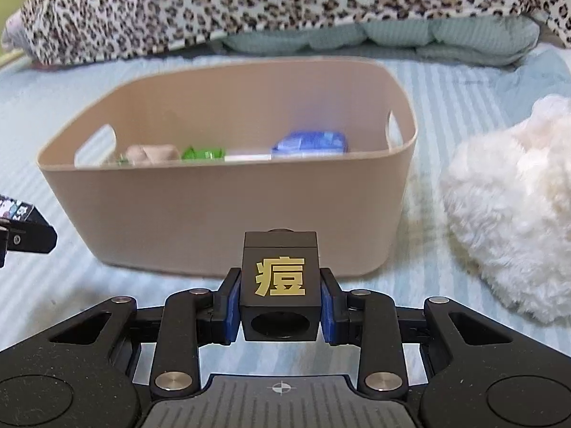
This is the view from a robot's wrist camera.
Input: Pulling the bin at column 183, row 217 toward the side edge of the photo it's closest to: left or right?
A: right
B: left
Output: B
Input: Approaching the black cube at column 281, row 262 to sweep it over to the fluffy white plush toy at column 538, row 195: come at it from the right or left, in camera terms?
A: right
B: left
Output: B
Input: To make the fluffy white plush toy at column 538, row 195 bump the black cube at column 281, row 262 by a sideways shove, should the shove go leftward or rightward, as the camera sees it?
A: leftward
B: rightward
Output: A
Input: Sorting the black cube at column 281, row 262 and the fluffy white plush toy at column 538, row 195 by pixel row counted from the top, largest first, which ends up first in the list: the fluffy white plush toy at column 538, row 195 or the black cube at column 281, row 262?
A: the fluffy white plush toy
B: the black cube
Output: B
